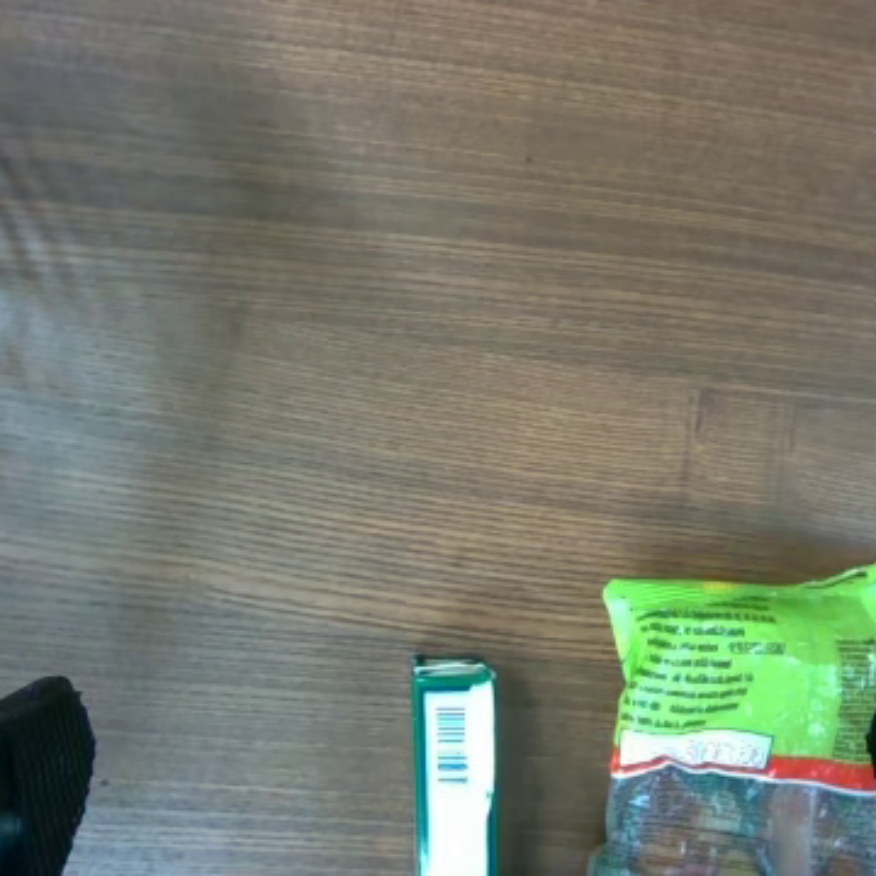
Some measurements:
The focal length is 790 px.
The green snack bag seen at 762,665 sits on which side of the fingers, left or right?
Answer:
right
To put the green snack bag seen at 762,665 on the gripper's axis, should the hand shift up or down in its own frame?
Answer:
down
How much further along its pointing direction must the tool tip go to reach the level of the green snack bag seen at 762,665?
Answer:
about 11.5 cm
